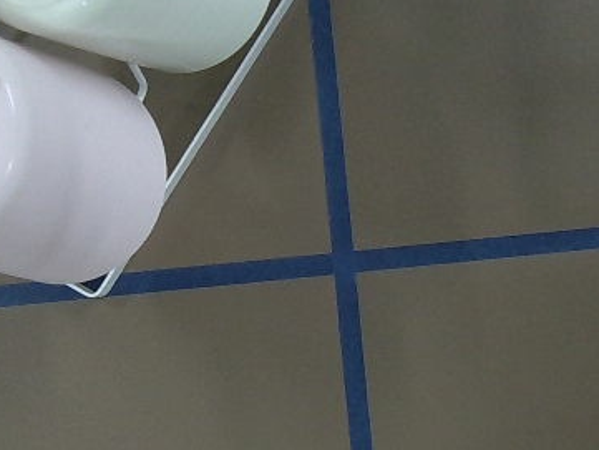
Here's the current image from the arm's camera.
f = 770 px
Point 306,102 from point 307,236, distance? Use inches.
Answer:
2.4 inches.
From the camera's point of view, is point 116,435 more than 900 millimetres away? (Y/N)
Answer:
N.
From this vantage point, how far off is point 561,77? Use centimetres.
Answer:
36.0 centimetres.
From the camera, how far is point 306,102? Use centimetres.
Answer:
35.9 centimetres.
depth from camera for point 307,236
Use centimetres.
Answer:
35.4 centimetres.
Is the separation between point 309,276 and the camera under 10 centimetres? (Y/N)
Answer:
N.
